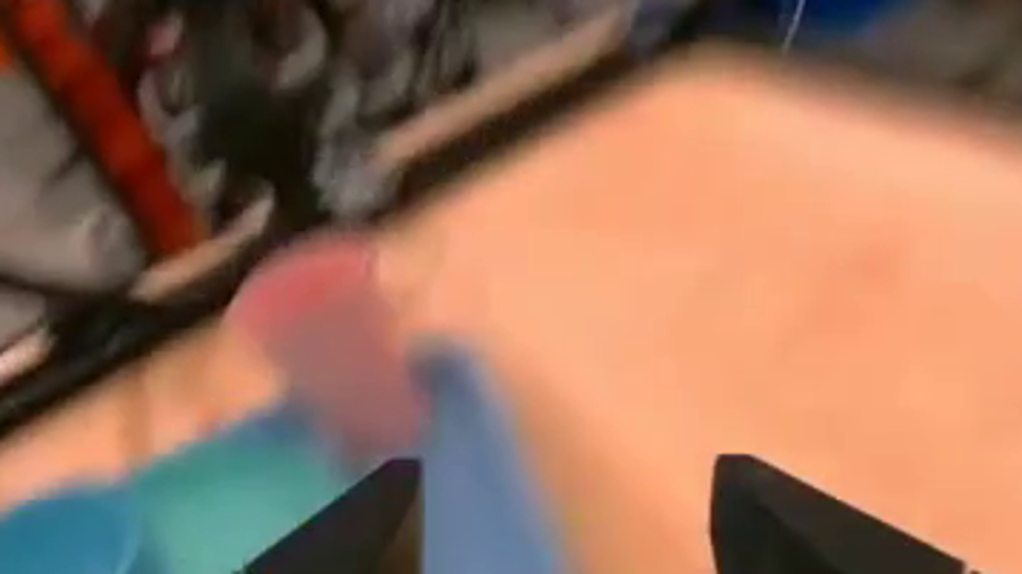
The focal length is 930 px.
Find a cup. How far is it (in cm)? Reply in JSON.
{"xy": [309, 309], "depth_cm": 46.6}
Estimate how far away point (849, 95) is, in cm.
61.7
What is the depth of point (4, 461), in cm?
69.5
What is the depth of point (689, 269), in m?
0.532
